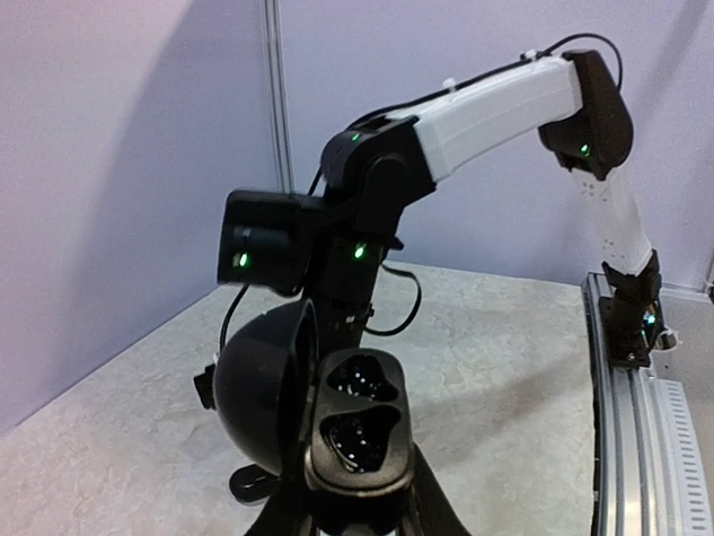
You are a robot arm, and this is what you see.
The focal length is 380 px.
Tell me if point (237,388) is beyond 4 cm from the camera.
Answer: Yes.
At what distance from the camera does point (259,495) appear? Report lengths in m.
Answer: About 0.325 m.
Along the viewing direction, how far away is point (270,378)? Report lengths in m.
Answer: About 0.073 m.
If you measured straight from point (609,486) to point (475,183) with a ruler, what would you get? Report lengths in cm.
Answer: About 61.5 cm.
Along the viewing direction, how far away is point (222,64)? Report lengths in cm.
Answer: About 70.3 cm.
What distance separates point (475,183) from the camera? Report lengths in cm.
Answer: About 75.8 cm.
